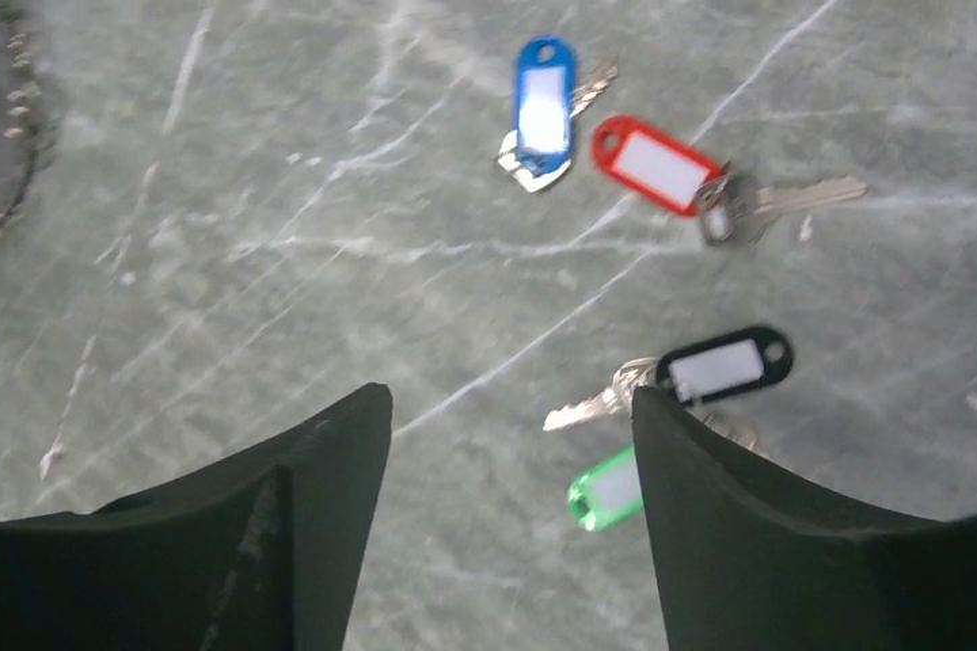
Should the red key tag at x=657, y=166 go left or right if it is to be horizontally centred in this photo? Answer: left
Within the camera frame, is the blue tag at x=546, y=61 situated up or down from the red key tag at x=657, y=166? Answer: up
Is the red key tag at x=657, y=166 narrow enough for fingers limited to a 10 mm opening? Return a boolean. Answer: false
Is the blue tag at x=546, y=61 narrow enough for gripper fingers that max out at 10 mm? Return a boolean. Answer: false
